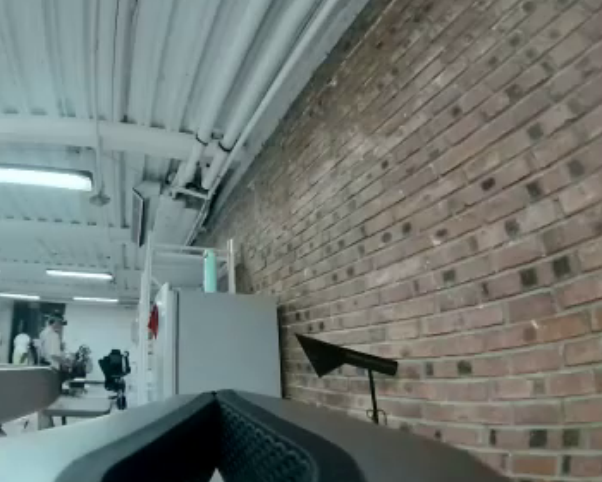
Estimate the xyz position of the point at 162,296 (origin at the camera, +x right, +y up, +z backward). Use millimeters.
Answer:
(-582, -239, -980)

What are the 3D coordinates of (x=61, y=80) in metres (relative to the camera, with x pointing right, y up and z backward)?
(-1.477, 1.142, -1.100)

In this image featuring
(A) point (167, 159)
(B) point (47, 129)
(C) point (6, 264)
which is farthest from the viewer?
(C) point (6, 264)

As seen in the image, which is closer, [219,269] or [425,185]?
[425,185]

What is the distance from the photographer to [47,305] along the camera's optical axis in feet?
9.515

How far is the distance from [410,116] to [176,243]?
2.726m

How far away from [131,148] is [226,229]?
3.329 ft

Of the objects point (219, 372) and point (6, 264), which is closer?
point (219, 372)

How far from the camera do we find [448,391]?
2.052ft

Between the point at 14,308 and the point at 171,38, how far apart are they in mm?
4770

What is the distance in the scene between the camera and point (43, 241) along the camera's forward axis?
250.5 centimetres

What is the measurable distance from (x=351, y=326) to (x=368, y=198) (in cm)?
46.0

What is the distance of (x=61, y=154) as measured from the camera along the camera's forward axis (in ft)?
5.200

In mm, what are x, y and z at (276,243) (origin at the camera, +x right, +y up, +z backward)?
(-137, -14, -1460)

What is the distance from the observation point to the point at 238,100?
1490mm

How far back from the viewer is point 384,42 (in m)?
0.930

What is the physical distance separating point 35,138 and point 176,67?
3.783ft

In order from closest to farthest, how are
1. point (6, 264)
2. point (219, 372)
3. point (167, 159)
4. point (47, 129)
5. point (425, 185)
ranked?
1. point (425, 185)
2. point (219, 372)
3. point (47, 129)
4. point (167, 159)
5. point (6, 264)

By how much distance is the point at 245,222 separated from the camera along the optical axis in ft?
6.023

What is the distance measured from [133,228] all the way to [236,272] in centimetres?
151.0

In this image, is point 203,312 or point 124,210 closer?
point 203,312

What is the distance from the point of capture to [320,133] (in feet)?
4.040

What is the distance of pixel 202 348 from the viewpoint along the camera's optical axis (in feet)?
3.116
